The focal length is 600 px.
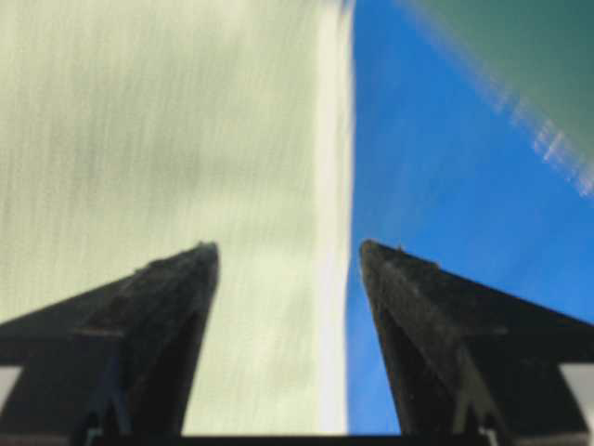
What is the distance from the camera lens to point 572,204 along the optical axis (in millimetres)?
285

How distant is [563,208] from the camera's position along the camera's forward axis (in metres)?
0.284

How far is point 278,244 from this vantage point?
0.835ft

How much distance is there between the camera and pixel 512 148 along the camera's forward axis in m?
0.279

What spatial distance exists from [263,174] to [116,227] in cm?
6.3

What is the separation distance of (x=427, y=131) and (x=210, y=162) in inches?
3.86

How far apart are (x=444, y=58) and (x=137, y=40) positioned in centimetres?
13.4

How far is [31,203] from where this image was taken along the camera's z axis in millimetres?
234

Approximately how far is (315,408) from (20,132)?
16.4 cm

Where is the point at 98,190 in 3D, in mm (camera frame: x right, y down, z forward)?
(-77, -16, 239)

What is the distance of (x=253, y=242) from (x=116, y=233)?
0.055 m

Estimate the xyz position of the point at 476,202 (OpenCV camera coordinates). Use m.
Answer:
(0.084, -0.014, 0.275)

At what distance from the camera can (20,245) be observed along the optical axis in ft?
0.763

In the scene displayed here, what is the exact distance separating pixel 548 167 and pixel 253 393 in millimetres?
171

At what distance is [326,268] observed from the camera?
0.260 meters

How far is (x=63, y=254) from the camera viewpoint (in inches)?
9.29

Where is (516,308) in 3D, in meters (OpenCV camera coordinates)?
(0.035, 0.012, 0.094)

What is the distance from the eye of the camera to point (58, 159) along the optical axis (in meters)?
0.235
